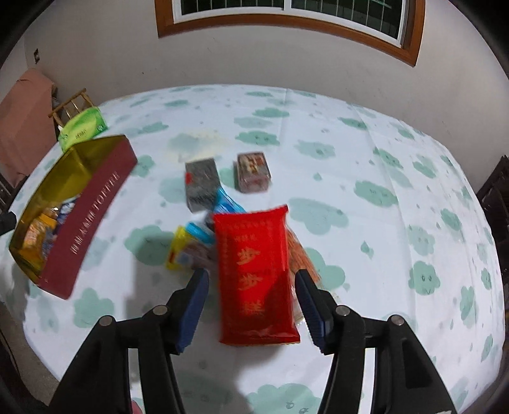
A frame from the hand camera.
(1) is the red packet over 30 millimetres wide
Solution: yes
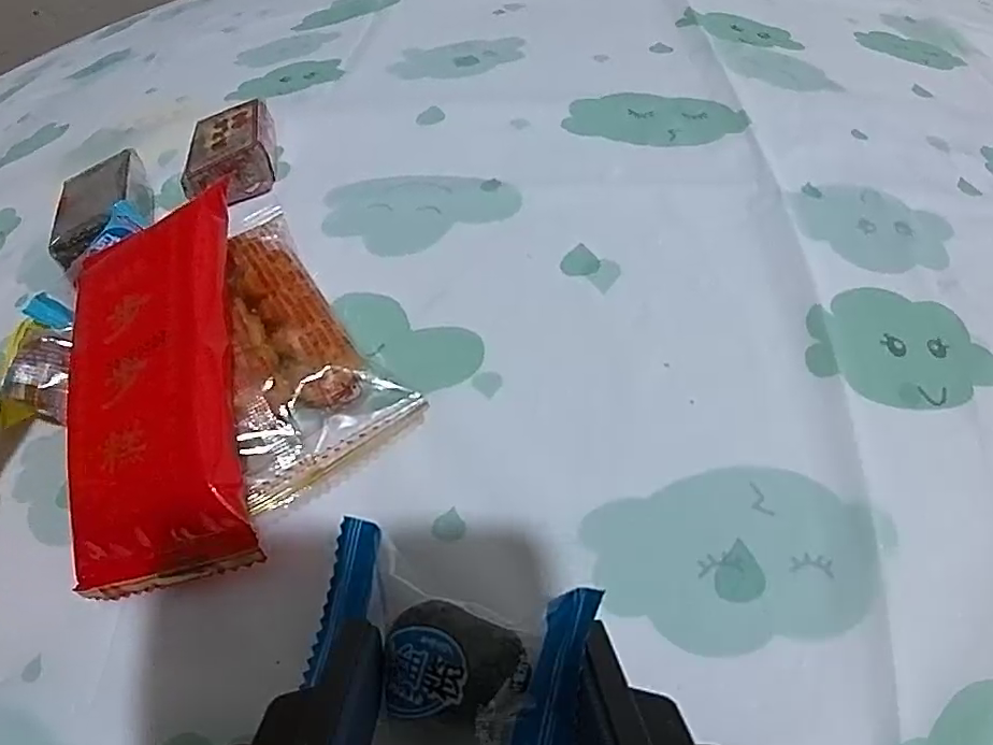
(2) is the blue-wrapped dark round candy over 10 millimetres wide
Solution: yes
